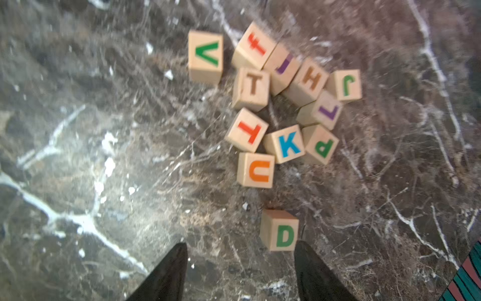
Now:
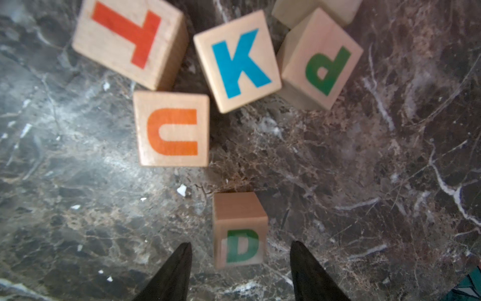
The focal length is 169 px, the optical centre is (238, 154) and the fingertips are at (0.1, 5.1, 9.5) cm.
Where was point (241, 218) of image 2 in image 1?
[285, 219]
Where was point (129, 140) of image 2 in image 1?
[223, 174]
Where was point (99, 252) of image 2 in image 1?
[191, 244]
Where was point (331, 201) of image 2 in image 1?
[330, 221]
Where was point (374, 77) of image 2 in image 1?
[347, 149]
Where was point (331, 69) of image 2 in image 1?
[326, 147]
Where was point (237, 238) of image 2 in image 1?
[283, 231]
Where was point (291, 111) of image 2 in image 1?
[305, 164]
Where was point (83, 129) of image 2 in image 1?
[202, 167]
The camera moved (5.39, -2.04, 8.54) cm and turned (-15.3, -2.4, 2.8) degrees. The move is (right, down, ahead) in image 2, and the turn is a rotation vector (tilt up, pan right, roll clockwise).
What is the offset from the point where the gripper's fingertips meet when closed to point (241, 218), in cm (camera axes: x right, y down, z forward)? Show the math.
Match in image 1: (285, 219)
Lens distortion: small
Corrected for the turn = (285, 219) rotated by (15.3, 2.4, -2.8) degrees = (292, 169)
Parallax in x = 292 - 241 = 51 px
Pixels from centre = 292 - 238 = 54 px
Depth = (focal length × move right - pixels from centre × move ahead) / parallax = (169 × 5.39 - 54 × 8.54) / 51 = (910.91 - 461.16) / 51 = 449.75 / 51 = 8.8 cm
Right of the camera ≈ 0.2 cm
Down from the camera ≈ 3.1 cm
From the fingertips = (right, down, depth) - fingertips = (0.2, 3.1, 8.8) - (0.1, 5.1, 9.5) = (0.1, -2.0, -0.7) cm
Between the fingers? no
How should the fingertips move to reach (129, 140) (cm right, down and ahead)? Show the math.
Match in image 1: (223, 174)
Lens distortion: small
Corrected for the turn = (223, 174) rotated by (15.3, 2.4, -2.8) degrees = (230, 129)
Parallax in x = 230 - 129 = 101 px
Pixels from centre = 230 - 238 = -8 px
Depth = (focal length × move right - pixels from centre × move ahead) / parallax = (169 × 5.39 - (-8) × 8.54) / 101 = (910.91 - (-68.32)) / 101 = 979.23 / 101 = 9.7 cm
Right of the camera = (x - centre x) × depth / focal length = (129 - 238) × 9.7 / 169 = -6.3 cm
Down from the camera = (y - centre y) × depth / focal length = (140 - 154) × 9.7 / 169 = -0.8 cm
From the fingertips = (right, down, depth) - fingertips = (-6.3, -0.8, 9.7) - (0.1, 5.1, 9.5) = (-6.4, -5.9, 0.2) cm
Between the fingers? no
